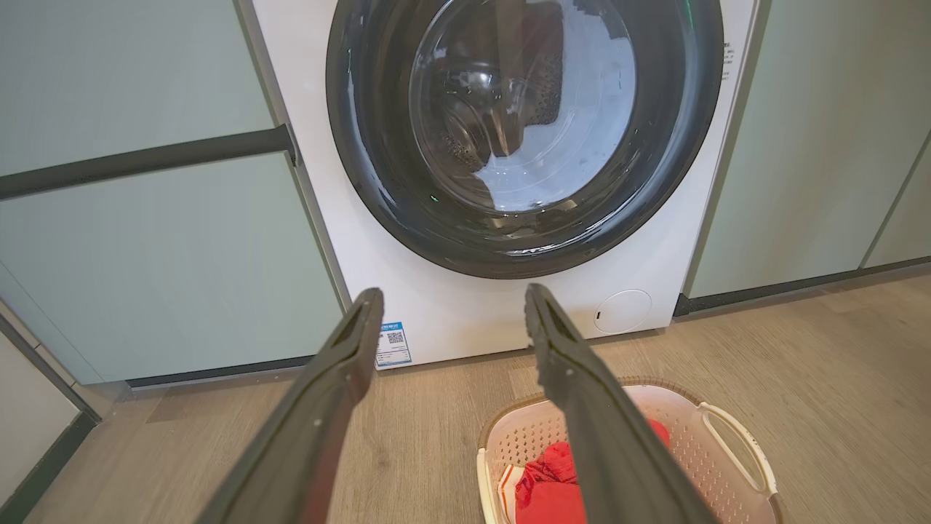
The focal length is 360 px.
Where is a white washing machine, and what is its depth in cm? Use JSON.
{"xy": [509, 122], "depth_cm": 48.8}
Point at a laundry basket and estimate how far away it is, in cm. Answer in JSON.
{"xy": [742, 497], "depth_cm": 36.8}
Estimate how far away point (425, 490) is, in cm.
52.6
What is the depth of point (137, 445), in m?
0.641
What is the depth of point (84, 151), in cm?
43.4
